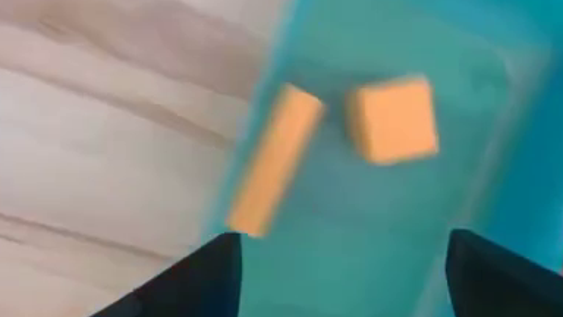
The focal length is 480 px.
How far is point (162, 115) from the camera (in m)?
0.213
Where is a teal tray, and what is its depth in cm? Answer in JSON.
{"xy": [559, 125], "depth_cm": 21.5}
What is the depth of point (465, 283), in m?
0.095
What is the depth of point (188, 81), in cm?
21.3
